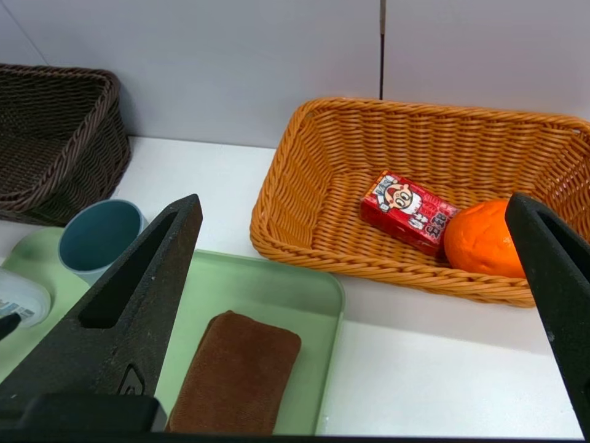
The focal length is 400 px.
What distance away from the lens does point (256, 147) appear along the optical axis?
525 millimetres

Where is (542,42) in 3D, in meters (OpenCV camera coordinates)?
(0.208, -0.150, 0.321)

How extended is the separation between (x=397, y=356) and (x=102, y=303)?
0.31 meters

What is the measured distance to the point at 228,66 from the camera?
0.43 meters

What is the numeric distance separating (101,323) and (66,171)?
38.0 cm

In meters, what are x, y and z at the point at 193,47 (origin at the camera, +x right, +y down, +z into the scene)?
(-0.104, -0.181, 0.421)

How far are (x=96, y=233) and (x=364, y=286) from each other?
0.25 m

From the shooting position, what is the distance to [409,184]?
0.40 metres

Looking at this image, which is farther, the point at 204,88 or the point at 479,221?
the point at 204,88

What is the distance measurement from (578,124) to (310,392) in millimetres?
343

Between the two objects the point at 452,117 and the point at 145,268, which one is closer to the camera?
the point at 145,268

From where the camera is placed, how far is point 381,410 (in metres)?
0.32

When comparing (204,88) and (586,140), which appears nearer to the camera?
(586,140)

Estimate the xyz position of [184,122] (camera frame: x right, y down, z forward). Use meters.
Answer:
(-0.141, -0.127, 0.521)

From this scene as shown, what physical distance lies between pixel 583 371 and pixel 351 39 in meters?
0.35

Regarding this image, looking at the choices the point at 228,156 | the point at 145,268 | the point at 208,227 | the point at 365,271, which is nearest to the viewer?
the point at 145,268

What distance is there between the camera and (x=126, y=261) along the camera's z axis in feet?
0.30

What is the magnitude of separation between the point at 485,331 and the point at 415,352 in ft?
0.22

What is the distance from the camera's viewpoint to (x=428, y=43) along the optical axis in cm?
35.0

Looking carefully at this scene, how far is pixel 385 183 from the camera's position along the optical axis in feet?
1.30

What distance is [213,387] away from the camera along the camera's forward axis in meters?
0.30

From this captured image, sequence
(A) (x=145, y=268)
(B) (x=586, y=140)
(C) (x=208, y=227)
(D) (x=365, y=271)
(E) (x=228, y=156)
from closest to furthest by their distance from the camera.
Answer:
(A) (x=145, y=268)
(D) (x=365, y=271)
(B) (x=586, y=140)
(C) (x=208, y=227)
(E) (x=228, y=156)

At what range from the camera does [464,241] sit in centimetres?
31.8
